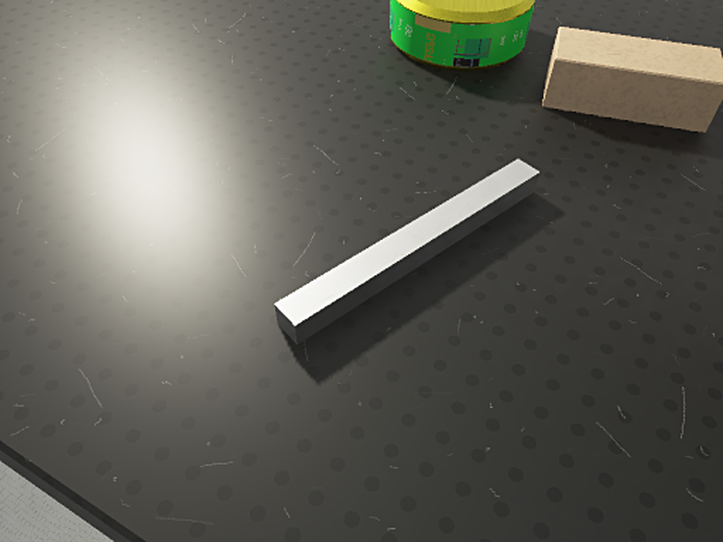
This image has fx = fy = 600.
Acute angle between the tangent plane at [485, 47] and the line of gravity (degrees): 0
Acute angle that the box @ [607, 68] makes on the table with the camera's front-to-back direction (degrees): 75
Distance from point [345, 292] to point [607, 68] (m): 0.190
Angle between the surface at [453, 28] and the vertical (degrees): 2
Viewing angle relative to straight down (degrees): 42
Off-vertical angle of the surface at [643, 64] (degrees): 89
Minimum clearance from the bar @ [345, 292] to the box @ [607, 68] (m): 0.067
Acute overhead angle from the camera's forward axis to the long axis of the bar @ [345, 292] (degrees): 49
